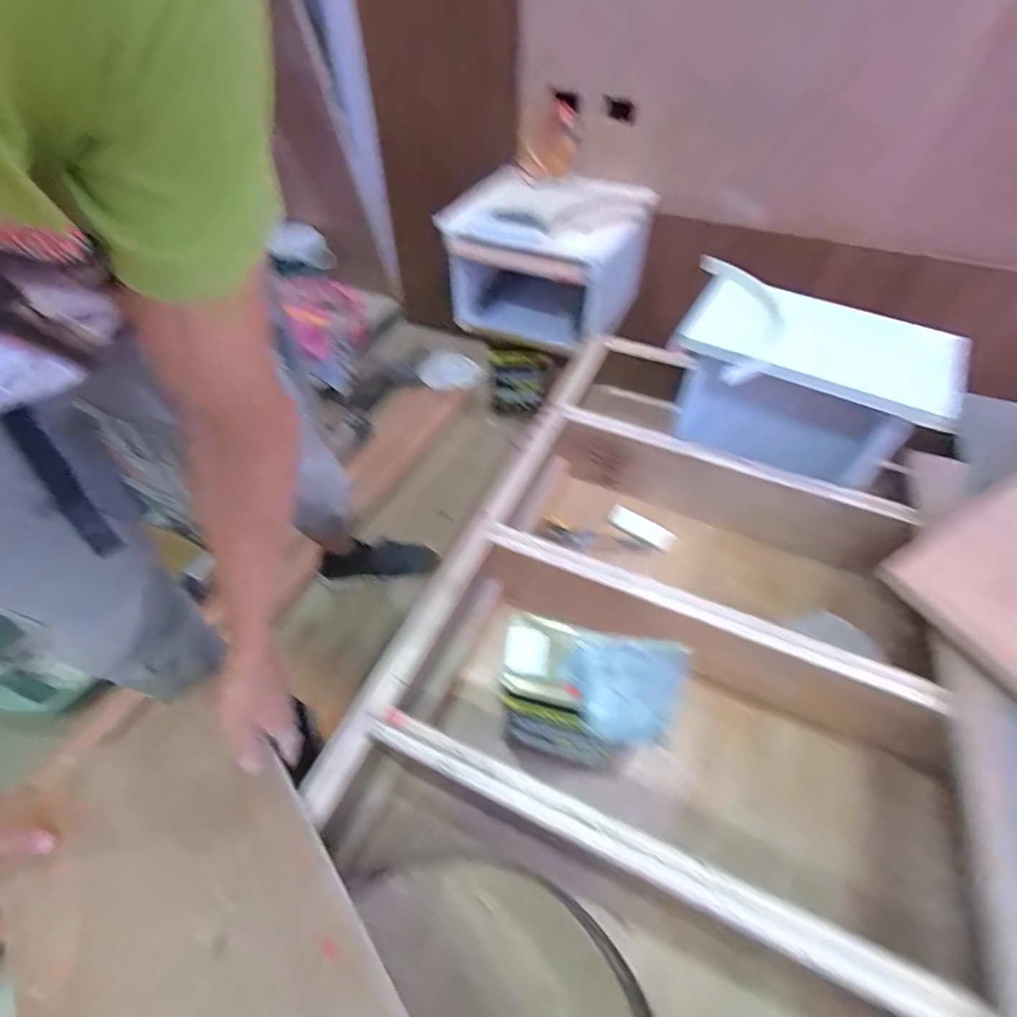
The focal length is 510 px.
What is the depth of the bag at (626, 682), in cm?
50.8
